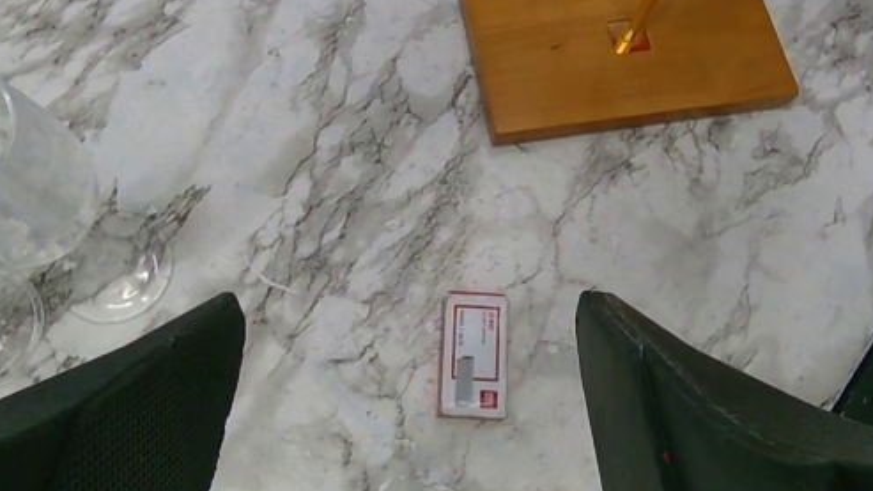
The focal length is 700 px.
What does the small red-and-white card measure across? 0.036 m
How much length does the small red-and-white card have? 0.069 m
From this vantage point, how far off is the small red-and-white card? 0.401 m
